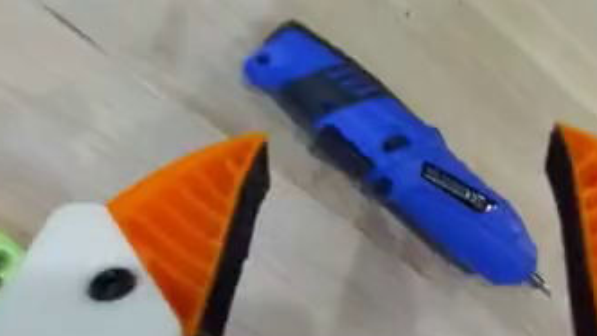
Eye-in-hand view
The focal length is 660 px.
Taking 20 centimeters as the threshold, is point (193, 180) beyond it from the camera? Nope.
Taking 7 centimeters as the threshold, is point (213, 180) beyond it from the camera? Yep.
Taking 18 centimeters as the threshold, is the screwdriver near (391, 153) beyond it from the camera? Yep.
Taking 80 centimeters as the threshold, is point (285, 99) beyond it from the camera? Nope.
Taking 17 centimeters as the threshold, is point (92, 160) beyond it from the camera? Yep.
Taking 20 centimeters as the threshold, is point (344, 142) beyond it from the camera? Yep.
